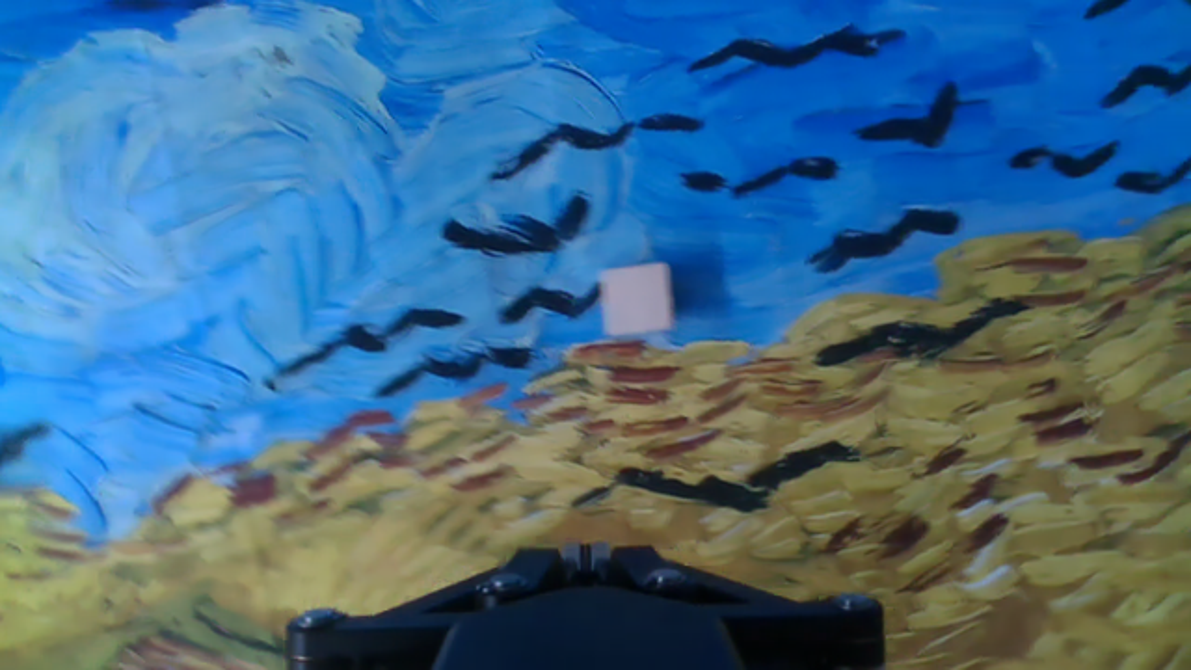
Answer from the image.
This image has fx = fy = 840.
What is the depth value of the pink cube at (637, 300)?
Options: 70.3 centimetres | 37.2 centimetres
37.2 centimetres
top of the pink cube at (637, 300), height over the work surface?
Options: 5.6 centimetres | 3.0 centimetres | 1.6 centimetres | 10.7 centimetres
3.0 centimetres
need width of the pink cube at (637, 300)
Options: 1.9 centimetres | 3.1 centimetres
3.1 centimetres
